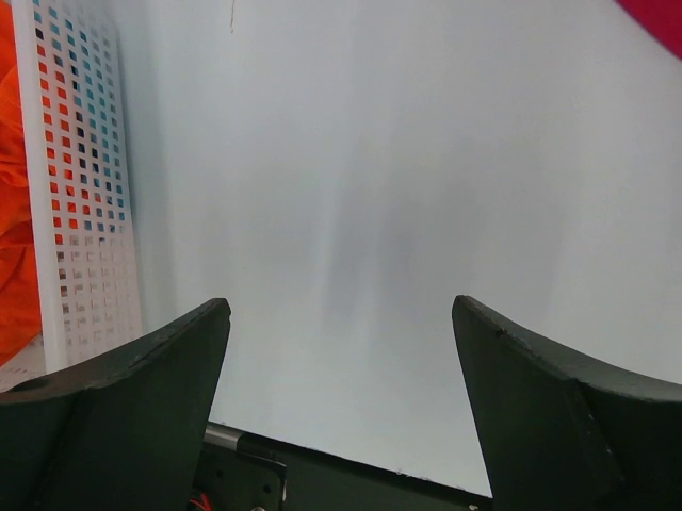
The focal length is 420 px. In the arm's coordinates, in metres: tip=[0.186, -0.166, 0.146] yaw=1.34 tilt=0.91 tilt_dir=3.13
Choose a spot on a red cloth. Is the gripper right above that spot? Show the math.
Red cloth: at (659, 16)
Where the gripper would land: (397, 283)
Gap right in the image ≈ 0.149 m
Gap up in the image ≈ 0.151 m
Image right, in the arm's axes = (cos(yaw), sin(yaw)) = (cos(1.34), sin(1.34)) = (0.229, 0.973)
Image up, in the arm's axes = (-sin(yaw), cos(yaw)) = (-0.973, 0.229)
Move = gap right * image right + gap up * image up = 0.149 * (0.229, 0.973) + 0.151 * (-0.973, 0.229) = (-0.113, 0.180) m
New position = tip + move = (0.186, -0.166) + (-0.113, 0.180) = (0.073, 0.014) m
Length of the move = sqrt((-0.113)^2 + 0.180^2) = 0.213 m
Lined up (within 0.02 m)? 0.213 >= 0.02, so no
